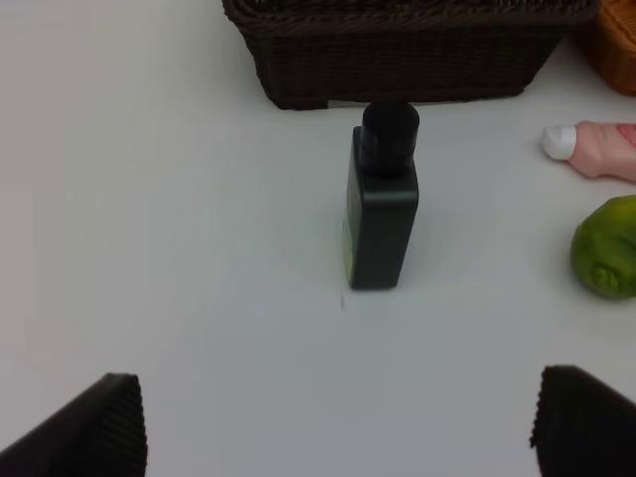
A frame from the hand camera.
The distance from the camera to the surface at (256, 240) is 17.3 in.
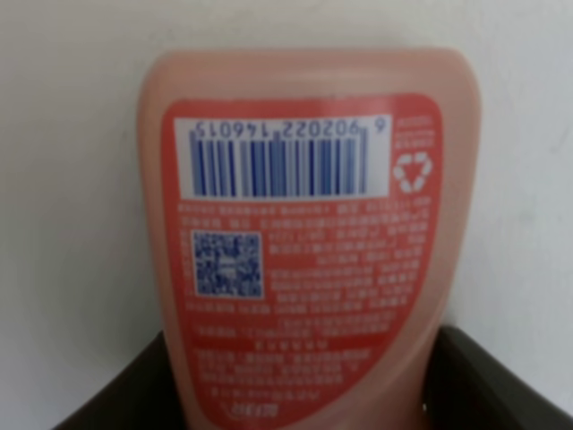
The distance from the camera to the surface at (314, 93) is 2.9 in.
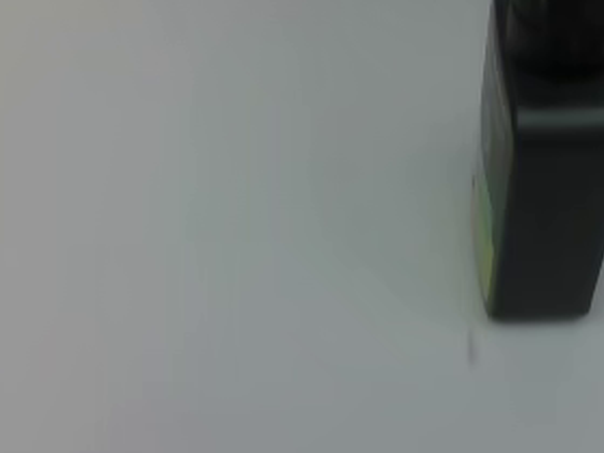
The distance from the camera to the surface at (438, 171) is 17.7 in.
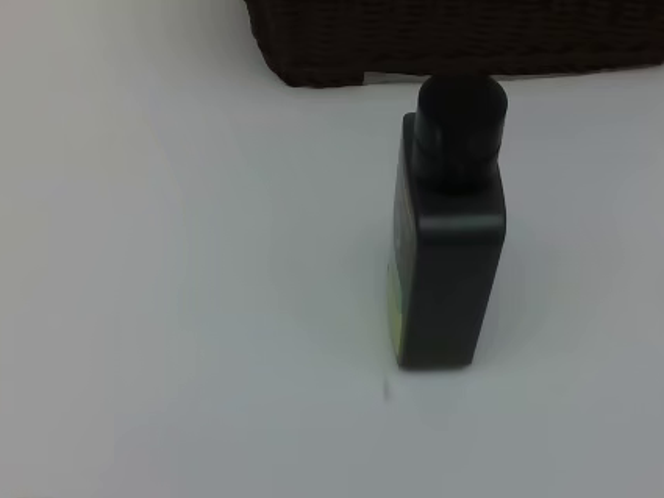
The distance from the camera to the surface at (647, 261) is 18.0 in.
